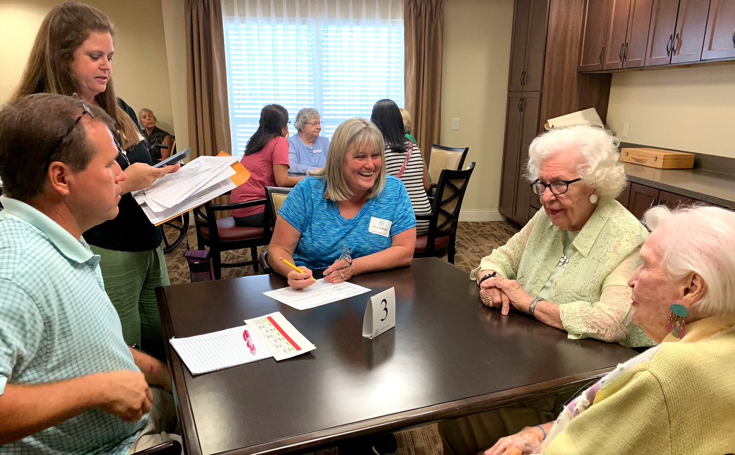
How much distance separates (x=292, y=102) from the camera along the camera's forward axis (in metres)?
5.51

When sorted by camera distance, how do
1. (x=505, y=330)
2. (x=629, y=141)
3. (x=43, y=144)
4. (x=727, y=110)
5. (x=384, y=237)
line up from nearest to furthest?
1. (x=43, y=144)
2. (x=505, y=330)
3. (x=384, y=237)
4. (x=727, y=110)
5. (x=629, y=141)

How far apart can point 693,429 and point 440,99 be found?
16.8ft

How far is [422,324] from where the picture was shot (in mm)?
1450

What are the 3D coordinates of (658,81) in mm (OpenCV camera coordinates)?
(2449, -1228, 4059)

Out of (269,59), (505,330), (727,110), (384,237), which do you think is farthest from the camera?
(269,59)

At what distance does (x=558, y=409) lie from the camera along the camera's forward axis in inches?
52.9

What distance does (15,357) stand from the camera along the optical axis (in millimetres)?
858

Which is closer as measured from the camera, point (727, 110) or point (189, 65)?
point (727, 110)

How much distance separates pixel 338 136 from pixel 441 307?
902 millimetres

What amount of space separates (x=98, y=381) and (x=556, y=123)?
445cm

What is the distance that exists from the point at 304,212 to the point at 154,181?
1.94 feet

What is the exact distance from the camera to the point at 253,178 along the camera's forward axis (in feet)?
12.2

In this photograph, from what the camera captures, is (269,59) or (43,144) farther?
(269,59)

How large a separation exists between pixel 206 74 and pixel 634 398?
522 cm

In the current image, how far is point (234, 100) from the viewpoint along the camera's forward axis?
541cm

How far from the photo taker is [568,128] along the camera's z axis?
1.71 meters

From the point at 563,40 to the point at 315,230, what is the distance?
12.5ft

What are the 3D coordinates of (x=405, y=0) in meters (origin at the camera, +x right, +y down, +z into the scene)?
(0.41, -2.46, 5.23)

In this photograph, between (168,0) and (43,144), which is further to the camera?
(168,0)

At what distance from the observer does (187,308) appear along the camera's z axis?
1546 mm

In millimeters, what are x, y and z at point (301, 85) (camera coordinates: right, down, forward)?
(-756, -1617, 5480)

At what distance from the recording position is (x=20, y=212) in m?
0.98
